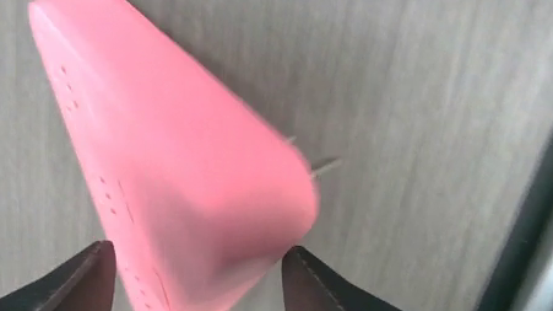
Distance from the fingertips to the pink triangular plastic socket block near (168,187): 0.03 m.
